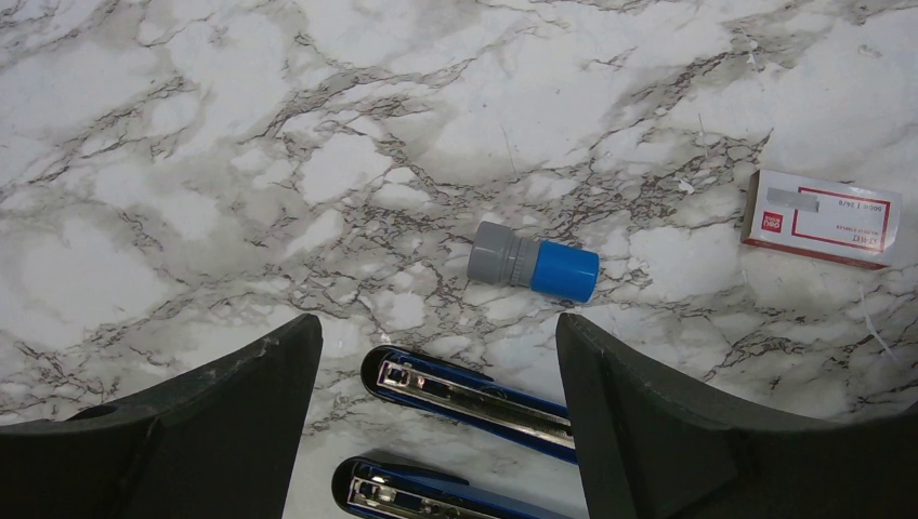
With respect to the fingers, the red label at <773, 218> is located on the right.
The forward offset of the red label at <773, 218> from the gripper's fingertips along the gripper's axis is 0.091m.
Seen from the wrist camera, the white cardboard staple box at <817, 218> is offset from the fingertips by 0.191m right.
Looking down the gripper's axis, the fingertips are behind the white cardboard staple box by 0.089m.
